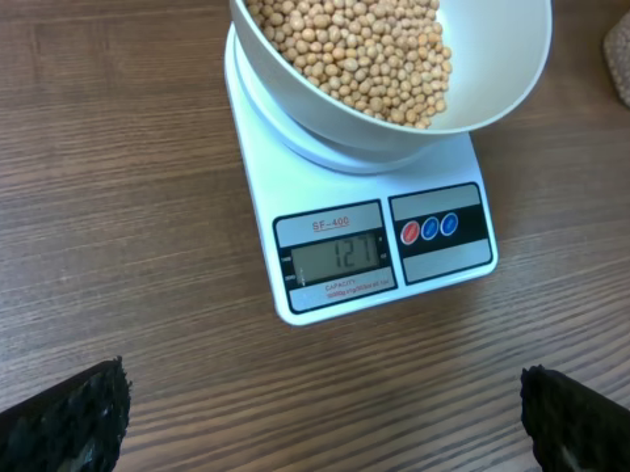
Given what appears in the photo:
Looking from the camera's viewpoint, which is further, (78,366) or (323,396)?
(323,396)

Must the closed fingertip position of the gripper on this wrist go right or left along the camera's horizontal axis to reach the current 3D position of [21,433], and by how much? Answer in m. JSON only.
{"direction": "left", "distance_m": 0.049}

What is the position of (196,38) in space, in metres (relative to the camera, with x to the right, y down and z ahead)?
(-0.075, -0.126, 0.274)

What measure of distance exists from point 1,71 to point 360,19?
7.87 inches

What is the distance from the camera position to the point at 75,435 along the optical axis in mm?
80

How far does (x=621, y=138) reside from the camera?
351 mm

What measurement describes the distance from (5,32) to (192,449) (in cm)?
25.3

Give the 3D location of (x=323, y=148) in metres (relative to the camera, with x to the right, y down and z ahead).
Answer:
(0.005, -0.048, 0.237)

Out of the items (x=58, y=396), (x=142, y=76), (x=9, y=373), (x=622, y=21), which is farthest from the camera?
(x=622, y=21)

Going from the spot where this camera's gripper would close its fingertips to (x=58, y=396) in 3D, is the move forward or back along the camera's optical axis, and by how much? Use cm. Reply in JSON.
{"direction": "back", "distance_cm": 1.9}

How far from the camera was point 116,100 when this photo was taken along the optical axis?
25.4 centimetres

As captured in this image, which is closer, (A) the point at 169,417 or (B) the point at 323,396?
(A) the point at 169,417

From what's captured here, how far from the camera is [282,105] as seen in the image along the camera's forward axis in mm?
212

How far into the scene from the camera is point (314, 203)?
246 mm

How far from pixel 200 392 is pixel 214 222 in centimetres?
9.5

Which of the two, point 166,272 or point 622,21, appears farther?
point 622,21

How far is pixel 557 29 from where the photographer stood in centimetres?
35.7

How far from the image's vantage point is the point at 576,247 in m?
0.316

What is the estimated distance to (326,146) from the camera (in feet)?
0.776

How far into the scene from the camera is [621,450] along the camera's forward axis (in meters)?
0.065

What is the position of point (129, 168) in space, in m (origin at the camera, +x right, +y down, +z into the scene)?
(-0.106, -0.039, 0.248)

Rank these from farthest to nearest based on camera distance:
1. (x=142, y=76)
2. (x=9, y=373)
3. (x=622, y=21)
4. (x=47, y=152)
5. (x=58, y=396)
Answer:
(x=622, y=21) > (x=142, y=76) > (x=47, y=152) > (x=9, y=373) > (x=58, y=396)

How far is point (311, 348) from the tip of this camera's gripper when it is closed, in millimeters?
161

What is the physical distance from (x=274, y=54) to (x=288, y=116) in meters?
0.066

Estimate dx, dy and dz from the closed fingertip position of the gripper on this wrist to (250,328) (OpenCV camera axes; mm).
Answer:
(-41, 19, 151)

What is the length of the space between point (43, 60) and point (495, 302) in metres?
0.318

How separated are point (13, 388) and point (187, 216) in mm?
119
